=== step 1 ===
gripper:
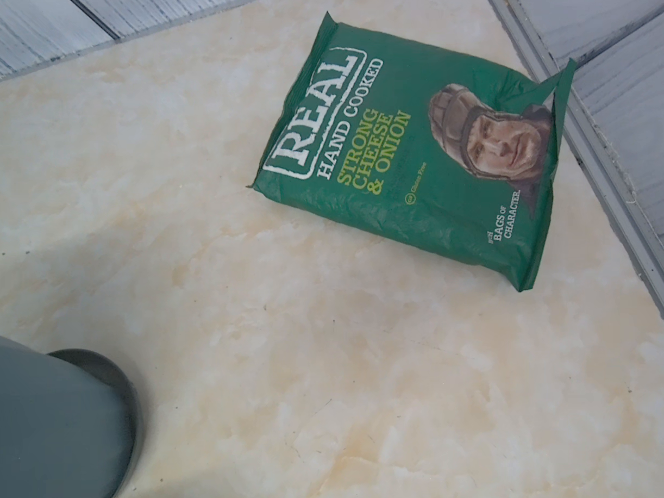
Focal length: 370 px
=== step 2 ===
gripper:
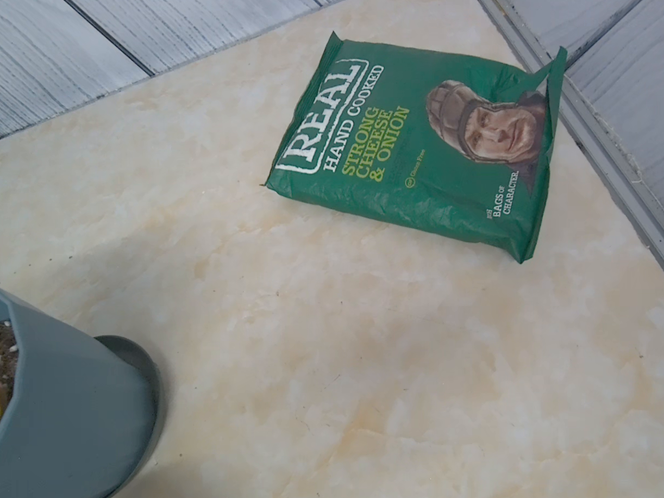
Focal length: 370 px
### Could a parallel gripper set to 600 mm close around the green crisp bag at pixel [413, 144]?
yep

